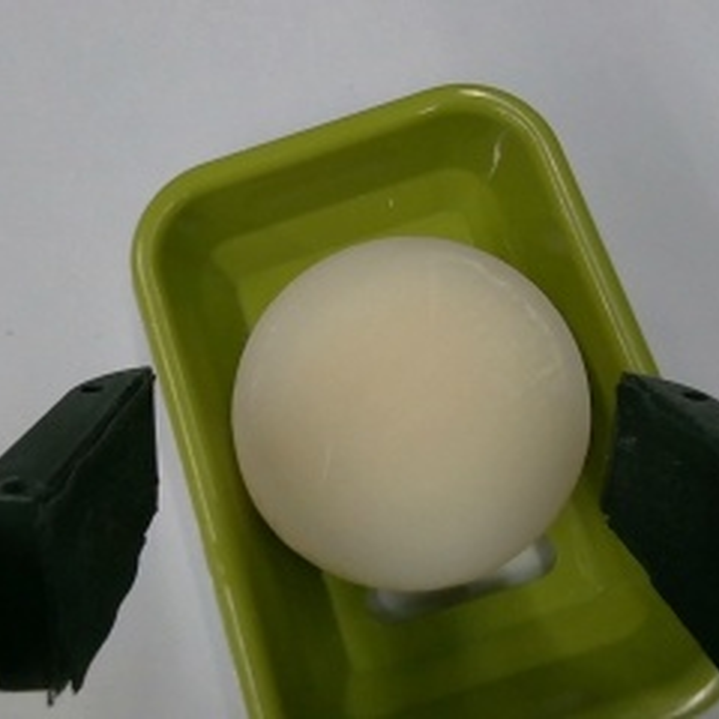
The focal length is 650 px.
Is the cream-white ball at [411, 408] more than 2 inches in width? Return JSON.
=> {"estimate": true}
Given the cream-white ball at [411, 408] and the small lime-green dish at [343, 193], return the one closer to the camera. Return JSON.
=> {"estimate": "cream-white ball"}
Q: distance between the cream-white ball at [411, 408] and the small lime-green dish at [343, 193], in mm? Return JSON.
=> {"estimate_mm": 58}
